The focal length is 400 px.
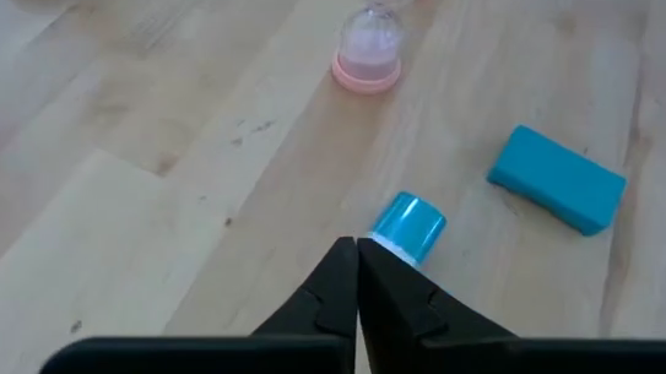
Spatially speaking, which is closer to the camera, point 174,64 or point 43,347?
point 43,347

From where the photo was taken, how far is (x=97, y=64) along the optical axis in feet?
0.813

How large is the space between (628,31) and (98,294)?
380 mm

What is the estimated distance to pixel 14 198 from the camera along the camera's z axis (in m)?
0.205

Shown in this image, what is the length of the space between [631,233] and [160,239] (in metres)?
0.252

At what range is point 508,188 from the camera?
0.747 ft

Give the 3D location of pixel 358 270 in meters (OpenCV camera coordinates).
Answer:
(0.005, 0.018, 0.085)

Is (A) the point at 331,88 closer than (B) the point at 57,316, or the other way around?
(B) the point at 57,316

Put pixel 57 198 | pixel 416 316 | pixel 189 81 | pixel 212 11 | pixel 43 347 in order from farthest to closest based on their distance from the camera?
1. pixel 212 11
2. pixel 189 81
3. pixel 57 198
4. pixel 43 347
5. pixel 416 316

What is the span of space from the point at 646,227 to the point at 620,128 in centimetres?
6.6

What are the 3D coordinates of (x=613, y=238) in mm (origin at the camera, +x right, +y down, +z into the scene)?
(151, 28, 218)

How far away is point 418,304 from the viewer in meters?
0.069

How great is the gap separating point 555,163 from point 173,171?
20.9cm

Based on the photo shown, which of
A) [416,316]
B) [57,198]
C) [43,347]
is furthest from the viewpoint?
[57,198]

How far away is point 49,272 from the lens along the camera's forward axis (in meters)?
0.190

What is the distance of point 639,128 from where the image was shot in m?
0.253

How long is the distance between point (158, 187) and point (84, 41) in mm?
128

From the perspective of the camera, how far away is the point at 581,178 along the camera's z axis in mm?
216

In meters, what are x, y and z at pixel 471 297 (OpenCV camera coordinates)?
(0.068, 0.055, 0.200)

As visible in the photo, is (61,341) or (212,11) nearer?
(61,341)

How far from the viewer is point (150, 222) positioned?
20.4cm

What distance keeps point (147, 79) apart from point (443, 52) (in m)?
0.195

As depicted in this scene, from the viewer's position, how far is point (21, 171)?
212mm
